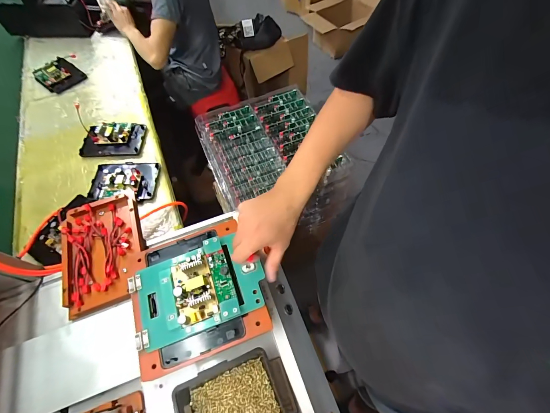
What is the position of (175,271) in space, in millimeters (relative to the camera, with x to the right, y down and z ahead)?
(-165, 107, 449)

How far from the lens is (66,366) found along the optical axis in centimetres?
43.2

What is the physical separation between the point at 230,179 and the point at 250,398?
0.543 m

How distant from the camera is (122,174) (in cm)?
76.5

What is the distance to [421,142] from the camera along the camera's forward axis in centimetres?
24.0

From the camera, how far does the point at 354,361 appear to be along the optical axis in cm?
34.9

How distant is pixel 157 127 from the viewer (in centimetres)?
126.9

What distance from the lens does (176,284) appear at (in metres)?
0.439

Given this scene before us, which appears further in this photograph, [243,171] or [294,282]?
[294,282]

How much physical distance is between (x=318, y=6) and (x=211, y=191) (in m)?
1.736

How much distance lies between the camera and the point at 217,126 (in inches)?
33.95

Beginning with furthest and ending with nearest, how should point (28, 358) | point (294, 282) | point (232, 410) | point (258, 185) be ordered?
point (294, 282)
point (258, 185)
point (28, 358)
point (232, 410)

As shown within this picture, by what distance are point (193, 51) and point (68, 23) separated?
19.00 inches

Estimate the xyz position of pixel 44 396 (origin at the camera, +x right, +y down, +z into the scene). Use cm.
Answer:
(-34.9, 28.7, 41.1)

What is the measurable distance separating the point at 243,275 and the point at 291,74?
4.475ft

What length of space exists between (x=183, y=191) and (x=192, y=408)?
109.9 cm

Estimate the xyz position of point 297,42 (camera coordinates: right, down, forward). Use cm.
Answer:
(11.6, -85.5, 141.7)

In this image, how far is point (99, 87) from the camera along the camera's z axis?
1001mm

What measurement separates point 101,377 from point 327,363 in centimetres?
102.8

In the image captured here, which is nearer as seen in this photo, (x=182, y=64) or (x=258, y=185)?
(x=258, y=185)

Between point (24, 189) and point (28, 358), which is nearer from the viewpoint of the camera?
point (28, 358)

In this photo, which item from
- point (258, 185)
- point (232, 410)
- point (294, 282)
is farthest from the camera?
point (294, 282)

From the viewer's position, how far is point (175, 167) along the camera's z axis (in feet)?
4.708
